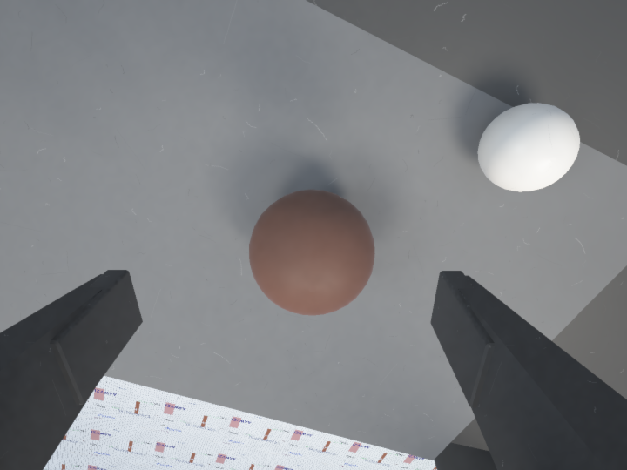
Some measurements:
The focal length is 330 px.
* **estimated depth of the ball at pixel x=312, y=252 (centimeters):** 14.6
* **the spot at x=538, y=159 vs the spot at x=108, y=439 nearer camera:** spot at x=538, y=159
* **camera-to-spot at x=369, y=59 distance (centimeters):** 16.8
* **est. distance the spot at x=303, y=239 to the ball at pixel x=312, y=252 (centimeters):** 0.7
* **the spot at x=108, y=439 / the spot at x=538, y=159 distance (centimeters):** 190.2
